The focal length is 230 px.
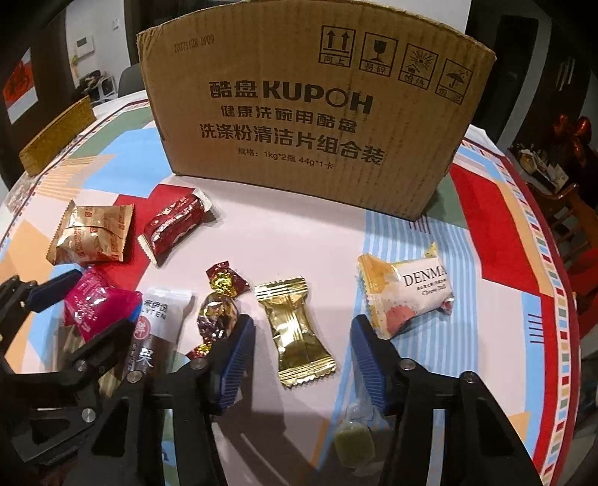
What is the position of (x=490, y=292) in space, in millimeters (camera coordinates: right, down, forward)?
(154, 28, 141)

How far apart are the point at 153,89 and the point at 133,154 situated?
16.1 cm

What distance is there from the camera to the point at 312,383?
0.357 feet

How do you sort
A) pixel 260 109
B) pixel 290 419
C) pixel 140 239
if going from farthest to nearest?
pixel 140 239 > pixel 260 109 > pixel 290 419

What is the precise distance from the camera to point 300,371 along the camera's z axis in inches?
4.21

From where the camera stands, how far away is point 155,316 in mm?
106

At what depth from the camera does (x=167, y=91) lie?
0.371 ft

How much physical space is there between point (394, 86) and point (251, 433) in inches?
7.72

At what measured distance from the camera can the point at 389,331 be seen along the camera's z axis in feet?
0.388

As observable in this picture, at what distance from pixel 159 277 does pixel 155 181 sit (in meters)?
0.114

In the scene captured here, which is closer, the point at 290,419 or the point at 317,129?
the point at 290,419

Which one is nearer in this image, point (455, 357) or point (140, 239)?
point (455, 357)

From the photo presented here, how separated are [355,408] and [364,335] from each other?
44 millimetres

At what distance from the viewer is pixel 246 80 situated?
0.345 feet

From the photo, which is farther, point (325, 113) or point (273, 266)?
point (273, 266)

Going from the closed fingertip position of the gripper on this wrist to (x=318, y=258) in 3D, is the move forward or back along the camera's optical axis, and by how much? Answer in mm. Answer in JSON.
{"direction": "forward", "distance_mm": 21}

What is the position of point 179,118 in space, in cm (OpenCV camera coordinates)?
(-9.3, -10.6, 13.4)

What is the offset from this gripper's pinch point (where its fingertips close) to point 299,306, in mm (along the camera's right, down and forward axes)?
(-2, -10, -6)

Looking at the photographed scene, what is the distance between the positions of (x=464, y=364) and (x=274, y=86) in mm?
210

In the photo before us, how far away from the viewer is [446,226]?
6.96 inches

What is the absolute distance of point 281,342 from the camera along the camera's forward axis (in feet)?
0.373

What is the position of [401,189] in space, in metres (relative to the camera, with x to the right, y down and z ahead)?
(0.071, -0.049, 0.150)

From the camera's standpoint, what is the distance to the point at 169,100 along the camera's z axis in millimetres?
120

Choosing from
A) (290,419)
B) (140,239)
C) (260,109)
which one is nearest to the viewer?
(290,419)

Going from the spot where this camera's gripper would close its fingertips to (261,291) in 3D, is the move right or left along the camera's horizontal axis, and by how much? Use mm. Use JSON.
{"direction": "left", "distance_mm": 25}

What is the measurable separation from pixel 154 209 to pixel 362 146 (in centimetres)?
17.2

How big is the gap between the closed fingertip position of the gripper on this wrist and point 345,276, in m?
0.039
